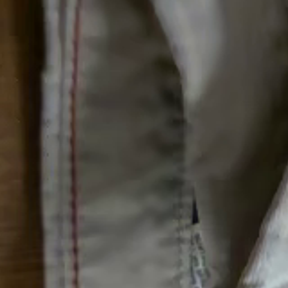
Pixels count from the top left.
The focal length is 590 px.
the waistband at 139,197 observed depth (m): 0.153
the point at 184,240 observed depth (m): 0.158
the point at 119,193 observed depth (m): 0.150
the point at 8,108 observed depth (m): 0.138
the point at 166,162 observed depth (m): 0.155
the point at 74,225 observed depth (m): 0.146
